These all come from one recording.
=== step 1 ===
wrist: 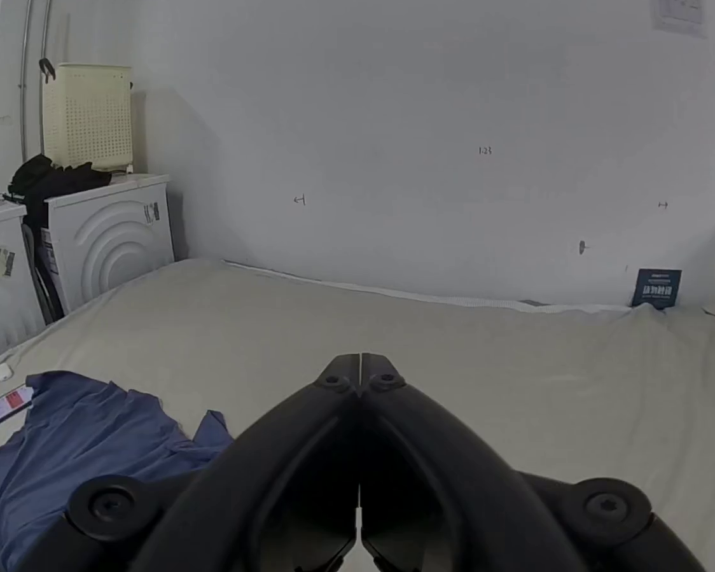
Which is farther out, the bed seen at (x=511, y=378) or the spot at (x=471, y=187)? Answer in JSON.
{"answer": "spot at (x=471, y=187)"}

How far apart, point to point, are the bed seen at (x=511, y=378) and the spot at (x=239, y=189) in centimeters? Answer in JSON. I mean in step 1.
{"answer_cm": 117}

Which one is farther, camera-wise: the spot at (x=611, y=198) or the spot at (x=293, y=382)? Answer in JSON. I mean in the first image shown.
{"answer": "spot at (x=611, y=198)"}

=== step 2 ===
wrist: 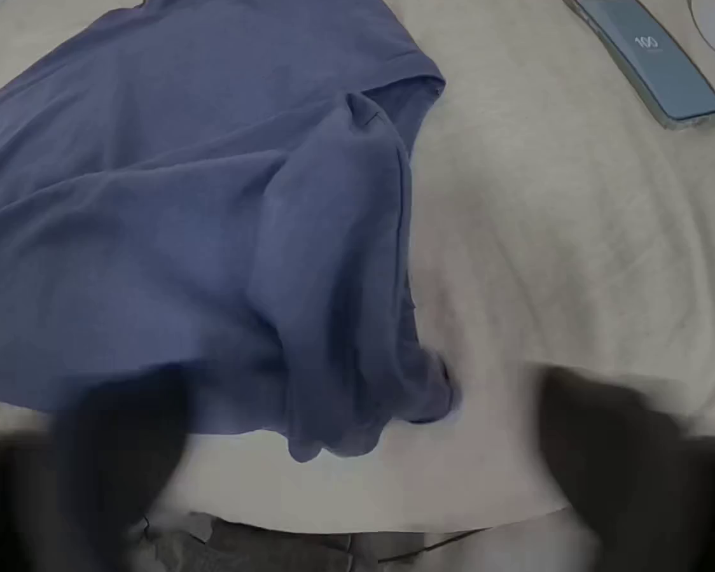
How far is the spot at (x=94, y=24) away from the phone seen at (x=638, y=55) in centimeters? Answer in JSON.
{"answer_cm": 51}

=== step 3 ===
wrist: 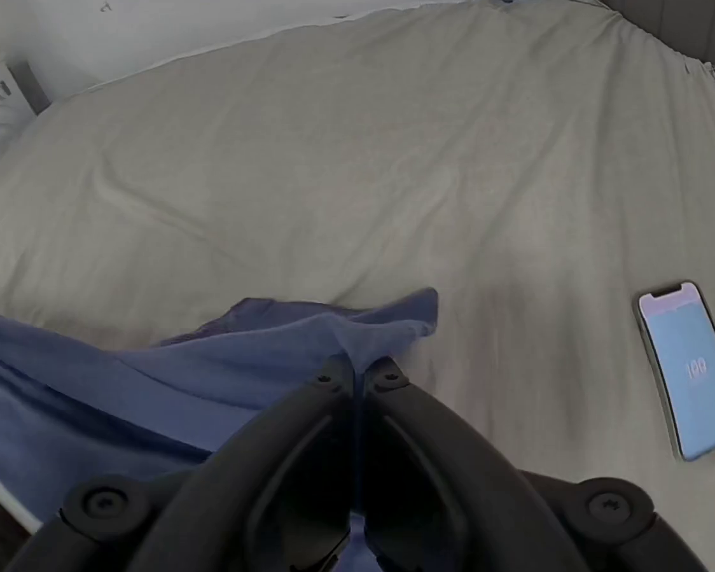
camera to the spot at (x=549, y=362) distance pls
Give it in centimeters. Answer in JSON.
{"answer_cm": 24}

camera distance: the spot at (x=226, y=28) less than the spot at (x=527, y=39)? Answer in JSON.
{"answer": false}

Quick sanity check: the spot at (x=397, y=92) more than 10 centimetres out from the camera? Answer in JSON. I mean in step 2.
{"answer": true}

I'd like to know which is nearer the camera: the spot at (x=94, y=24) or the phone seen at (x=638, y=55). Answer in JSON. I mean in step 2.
{"answer": "phone seen at (x=638, y=55)"}

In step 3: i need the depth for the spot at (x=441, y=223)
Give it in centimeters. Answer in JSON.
{"answer_cm": 32}

